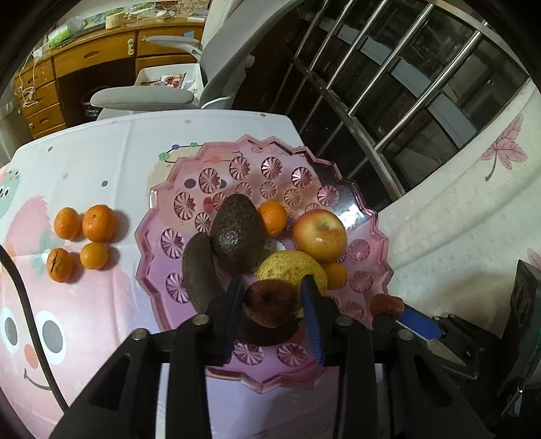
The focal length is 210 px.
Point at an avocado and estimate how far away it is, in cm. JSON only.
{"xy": [237, 233], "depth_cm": 19.5}
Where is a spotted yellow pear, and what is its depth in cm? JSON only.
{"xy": [287, 267], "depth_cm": 18.8}
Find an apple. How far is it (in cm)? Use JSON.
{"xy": [320, 235], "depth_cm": 21.7}
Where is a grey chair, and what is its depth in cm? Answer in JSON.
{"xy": [152, 96], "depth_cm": 30.3}
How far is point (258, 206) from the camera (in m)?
0.27
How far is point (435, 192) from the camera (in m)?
0.16
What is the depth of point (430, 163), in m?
0.28
